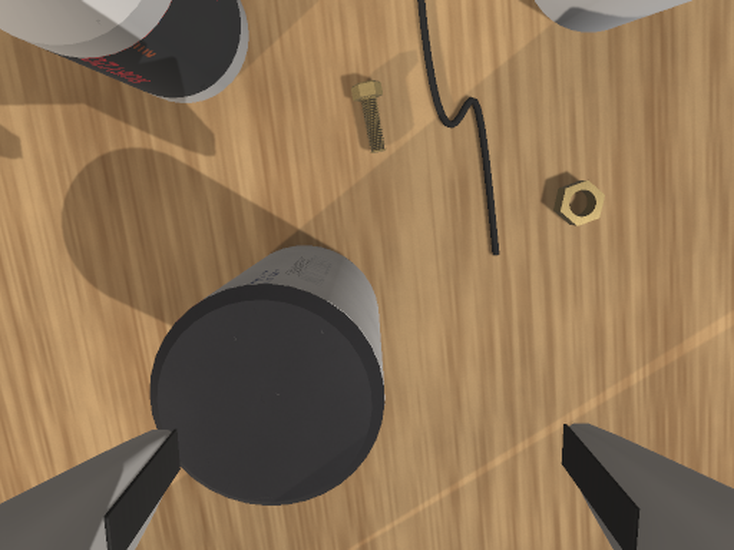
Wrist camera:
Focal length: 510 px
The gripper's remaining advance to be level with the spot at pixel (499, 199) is 159mm.
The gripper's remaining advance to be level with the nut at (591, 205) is 153mm.
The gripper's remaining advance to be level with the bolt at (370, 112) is 149mm.
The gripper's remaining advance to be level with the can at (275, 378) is 49mm.
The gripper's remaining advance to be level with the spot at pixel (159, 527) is 161mm.
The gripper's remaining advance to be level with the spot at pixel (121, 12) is 55mm.
